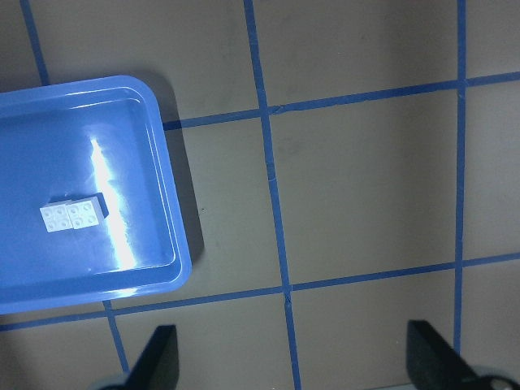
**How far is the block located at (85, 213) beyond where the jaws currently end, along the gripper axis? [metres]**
0.297

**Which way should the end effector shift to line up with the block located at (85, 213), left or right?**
left

